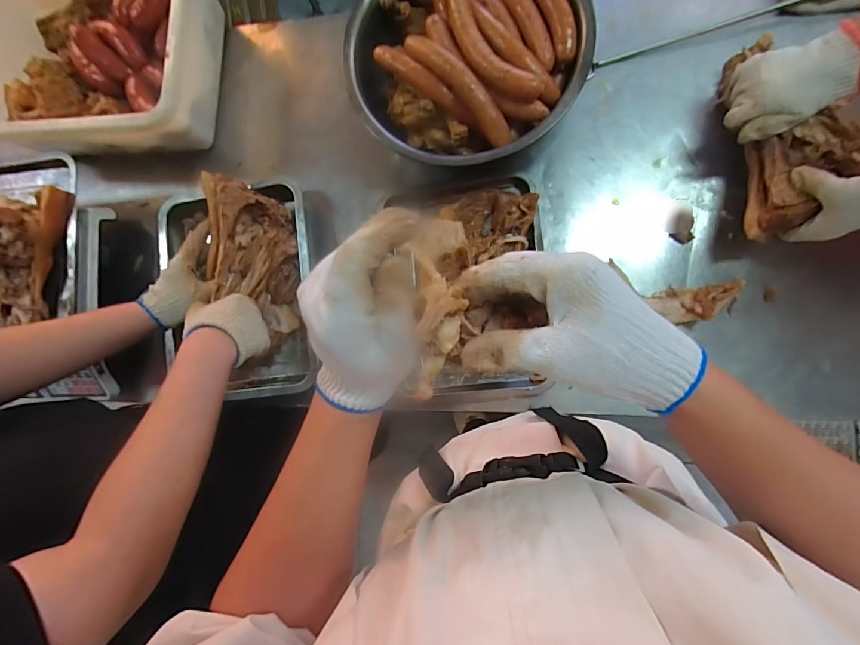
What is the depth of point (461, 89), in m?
0.55
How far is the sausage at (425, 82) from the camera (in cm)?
58.2
